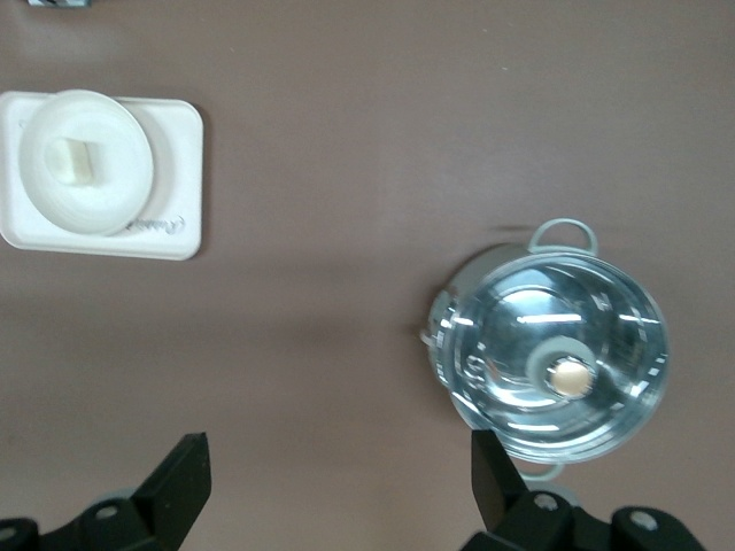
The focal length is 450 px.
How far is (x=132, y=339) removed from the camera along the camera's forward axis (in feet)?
2.190

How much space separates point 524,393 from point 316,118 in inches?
17.90

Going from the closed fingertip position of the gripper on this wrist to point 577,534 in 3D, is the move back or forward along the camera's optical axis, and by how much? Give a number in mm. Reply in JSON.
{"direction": "back", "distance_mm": 67}

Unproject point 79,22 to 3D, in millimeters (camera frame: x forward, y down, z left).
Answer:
(614, -356, 405)

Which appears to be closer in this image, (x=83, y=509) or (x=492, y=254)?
(x=492, y=254)

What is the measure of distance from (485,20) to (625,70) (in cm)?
19.1

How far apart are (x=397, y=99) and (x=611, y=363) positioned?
43.4cm

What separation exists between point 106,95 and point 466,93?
50.4cm

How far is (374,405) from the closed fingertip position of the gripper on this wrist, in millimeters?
504

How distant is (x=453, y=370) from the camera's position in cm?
51.1

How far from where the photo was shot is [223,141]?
0.619 metres

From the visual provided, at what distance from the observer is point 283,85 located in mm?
603

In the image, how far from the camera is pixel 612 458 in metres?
0.630

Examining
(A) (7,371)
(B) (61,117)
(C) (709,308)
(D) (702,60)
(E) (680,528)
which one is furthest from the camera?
(A) (7,371)

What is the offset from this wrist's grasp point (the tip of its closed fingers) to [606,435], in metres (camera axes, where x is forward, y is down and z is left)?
(0.339, 0.121, -0.281)

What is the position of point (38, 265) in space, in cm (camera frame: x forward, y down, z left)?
(66.5, -1.8, 50.1)

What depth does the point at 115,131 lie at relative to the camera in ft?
2.057

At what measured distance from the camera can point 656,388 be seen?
487 millimetres

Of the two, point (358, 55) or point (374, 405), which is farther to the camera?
point (374, 405)

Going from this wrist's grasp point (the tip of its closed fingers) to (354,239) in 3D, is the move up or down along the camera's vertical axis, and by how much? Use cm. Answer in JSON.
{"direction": "up", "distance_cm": 11.3}

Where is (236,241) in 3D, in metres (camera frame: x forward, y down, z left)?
(0.636, -0.051, 0.192)

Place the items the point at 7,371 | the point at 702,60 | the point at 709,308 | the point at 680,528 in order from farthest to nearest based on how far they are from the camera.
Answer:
1. the point at 7,371
2. the point at 709,308
3. the point at 702,60
4. the point at 680,528

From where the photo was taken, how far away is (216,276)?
645 mm

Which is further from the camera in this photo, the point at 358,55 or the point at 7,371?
the point at 7,371

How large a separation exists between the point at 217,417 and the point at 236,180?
1.166 feet

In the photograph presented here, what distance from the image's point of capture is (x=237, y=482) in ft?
2.247

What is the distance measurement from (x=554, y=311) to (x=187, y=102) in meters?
0.568
